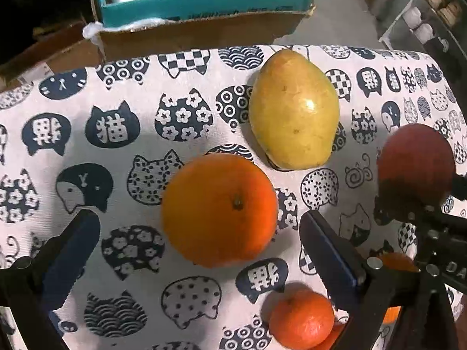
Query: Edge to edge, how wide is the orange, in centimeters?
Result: 6.2 cm.
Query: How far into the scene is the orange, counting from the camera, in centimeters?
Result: 10.9 cm.
